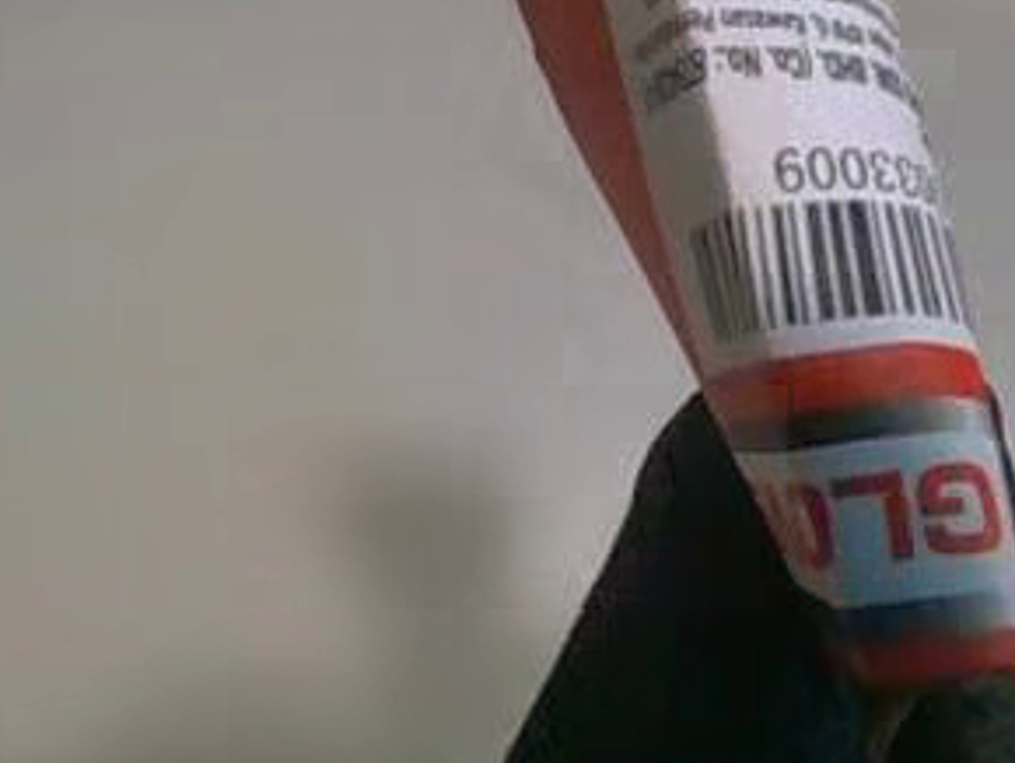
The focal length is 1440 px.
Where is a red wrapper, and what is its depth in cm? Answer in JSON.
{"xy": [747, 85], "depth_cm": 5.9}
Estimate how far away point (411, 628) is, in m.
0.198
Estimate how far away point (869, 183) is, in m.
0.061
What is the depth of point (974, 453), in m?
0.062
